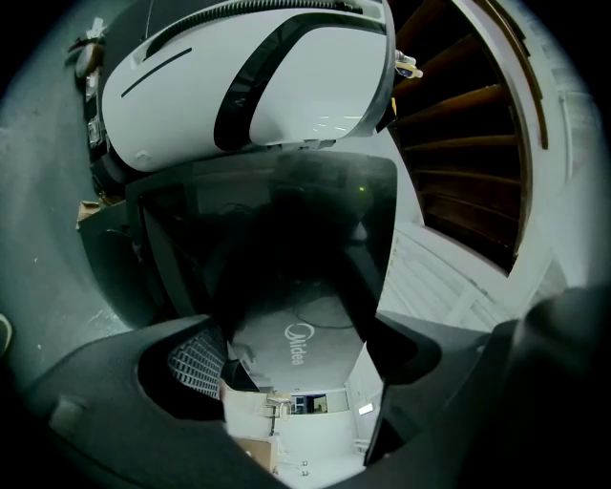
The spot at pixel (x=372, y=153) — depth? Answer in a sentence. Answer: The camera's distance to the spot at pixel (x=372, y=153) comes out to 1.35 m.
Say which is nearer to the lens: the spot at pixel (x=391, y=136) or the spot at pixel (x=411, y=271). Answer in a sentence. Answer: Measured from the camera, the closer of the spot at pixel (x=391, y=136) and the spot at pixel (x=411, y=271) is the spot at pixel (x=391, y=136).
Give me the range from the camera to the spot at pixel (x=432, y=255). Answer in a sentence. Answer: The spot at pixel (x=432, y=255) has a depth from the camera of 1.44 m.
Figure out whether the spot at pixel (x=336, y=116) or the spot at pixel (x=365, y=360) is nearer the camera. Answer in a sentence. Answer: Measured from the camera, the closer of the spot at pixel (x=365, y=360) and the spot at pixel (x=336, y=116) is the spot at pixel (x=336, y=116).
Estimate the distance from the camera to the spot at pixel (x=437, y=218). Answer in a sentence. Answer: The camera sees the spot at pixel (x=437, y=218) at a depth of 1.50 m.
